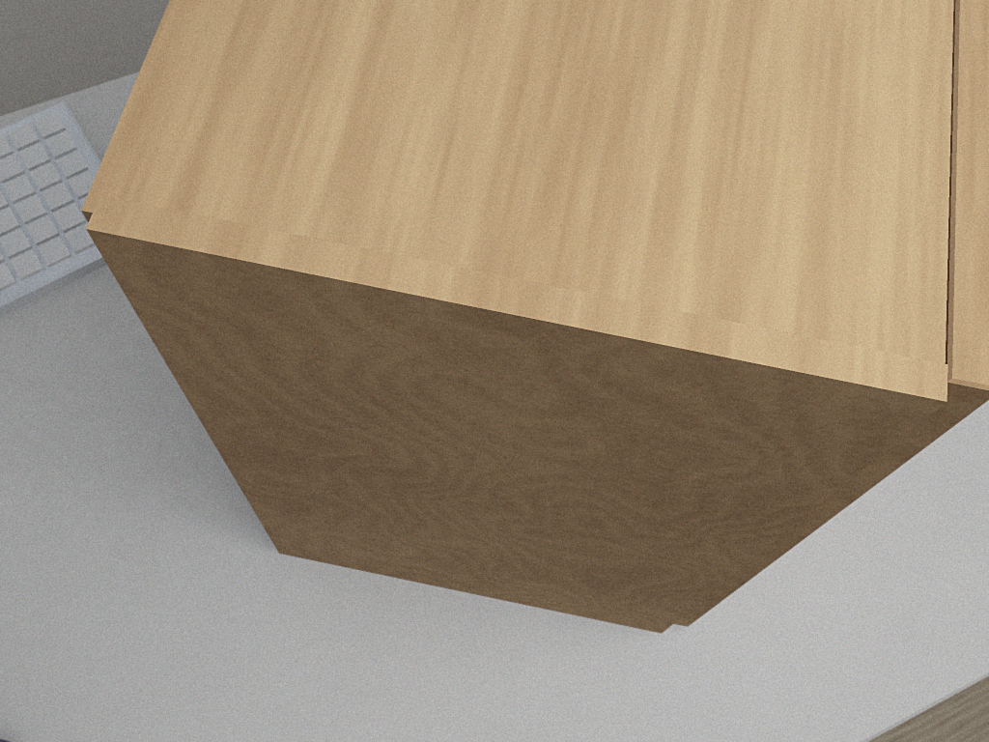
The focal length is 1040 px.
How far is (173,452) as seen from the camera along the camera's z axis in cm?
65.0

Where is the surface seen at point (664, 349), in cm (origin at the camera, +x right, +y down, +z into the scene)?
(4.6, -0.6, 27.9)

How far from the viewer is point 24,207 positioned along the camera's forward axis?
694mm

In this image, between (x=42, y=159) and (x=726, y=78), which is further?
(x=42, y=159)

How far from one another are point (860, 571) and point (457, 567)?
0.26 m

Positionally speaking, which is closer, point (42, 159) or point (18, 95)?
point (42, 159)

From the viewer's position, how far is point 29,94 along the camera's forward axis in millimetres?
874

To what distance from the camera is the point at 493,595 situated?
61.7cm

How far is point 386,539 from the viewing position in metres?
0.54

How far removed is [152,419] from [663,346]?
1.521ft

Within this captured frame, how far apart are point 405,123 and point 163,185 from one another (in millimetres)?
70

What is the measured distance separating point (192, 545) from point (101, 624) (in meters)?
0.07

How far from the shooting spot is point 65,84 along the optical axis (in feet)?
2.89

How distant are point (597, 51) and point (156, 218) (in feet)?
0.46

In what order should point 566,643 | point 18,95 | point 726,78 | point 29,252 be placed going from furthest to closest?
point 18,95
point 29,252
point 566,643
point 726,78

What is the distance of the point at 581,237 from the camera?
289 mm

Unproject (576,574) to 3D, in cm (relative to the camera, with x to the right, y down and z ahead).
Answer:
(4.2, 10.4, 52.9)

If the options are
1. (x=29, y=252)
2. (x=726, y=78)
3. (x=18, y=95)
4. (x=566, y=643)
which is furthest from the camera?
(x=18, y=95)

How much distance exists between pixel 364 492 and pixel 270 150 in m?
0.21

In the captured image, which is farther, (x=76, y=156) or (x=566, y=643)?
(x=76, y=156)

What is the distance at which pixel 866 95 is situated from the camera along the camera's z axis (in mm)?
314

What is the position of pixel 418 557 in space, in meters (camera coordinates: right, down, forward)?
(-0.041, 0.102, 0.565)

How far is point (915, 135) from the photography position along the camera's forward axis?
309 millimetres
